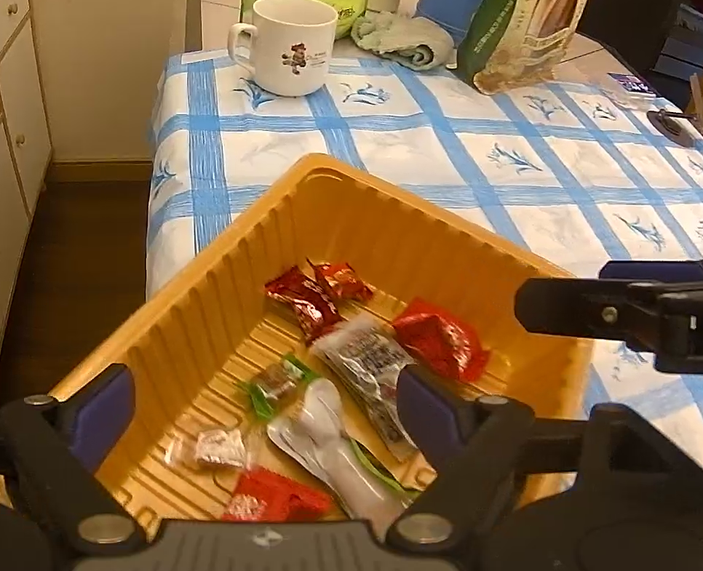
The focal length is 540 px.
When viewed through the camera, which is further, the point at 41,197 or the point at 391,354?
the point at 41,197

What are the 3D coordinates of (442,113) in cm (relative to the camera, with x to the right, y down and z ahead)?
(10.1, -17.9, 55.2)

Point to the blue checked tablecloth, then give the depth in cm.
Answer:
(535, 160), 53.4 cm

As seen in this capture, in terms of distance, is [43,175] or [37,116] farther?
[43,175]

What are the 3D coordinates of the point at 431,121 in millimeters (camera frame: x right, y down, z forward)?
(84, -164, 533)

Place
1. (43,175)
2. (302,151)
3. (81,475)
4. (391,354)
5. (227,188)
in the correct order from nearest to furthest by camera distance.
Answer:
(81,475), (391,354), (227,188), (302,151), (43,175)

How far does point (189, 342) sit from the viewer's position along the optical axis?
0.272 m

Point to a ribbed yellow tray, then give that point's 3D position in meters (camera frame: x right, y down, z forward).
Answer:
(214,253), at (-0.072, -0.017, 0.278)

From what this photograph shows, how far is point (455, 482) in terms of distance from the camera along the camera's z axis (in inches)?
2.95

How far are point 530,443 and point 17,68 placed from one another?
4.144 ft

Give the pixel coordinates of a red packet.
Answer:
(441,338)

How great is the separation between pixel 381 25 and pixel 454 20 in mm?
110

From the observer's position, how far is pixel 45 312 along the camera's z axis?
109.0 cm

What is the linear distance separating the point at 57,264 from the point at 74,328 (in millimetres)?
203

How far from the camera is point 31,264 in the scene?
1.160 metres

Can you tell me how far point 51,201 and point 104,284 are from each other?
35.1 cm

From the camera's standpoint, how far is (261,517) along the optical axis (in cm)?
23.1

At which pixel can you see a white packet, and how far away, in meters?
(332, 436), 0.267 meters

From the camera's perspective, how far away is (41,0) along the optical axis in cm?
100.6

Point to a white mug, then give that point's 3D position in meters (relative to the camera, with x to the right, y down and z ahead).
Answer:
(288, 47), at (-0.054, -0.219, 0.466)

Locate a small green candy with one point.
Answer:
(273, 385)

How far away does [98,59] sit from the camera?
116.7cm

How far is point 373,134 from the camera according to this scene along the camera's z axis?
49.8 centimetres
